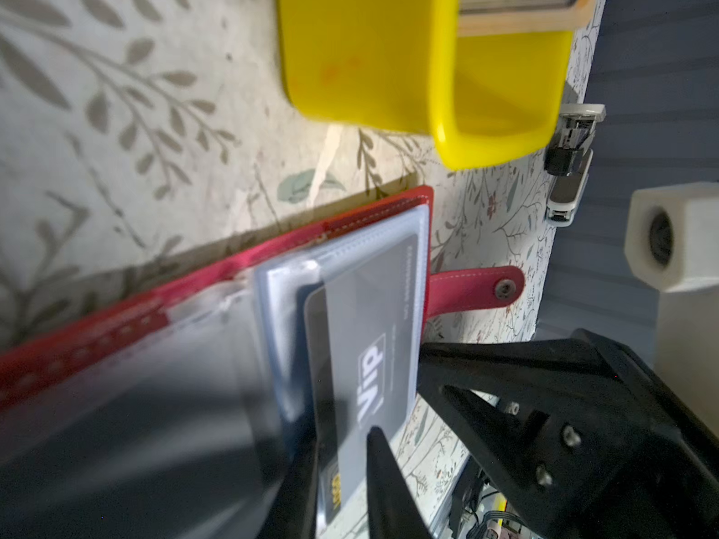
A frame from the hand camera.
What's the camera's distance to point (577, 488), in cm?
About 11 cm
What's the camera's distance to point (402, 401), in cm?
About 12 cm
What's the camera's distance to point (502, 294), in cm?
About 14 cm
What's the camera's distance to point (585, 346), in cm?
About 14 cm
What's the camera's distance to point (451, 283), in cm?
About 14 cm
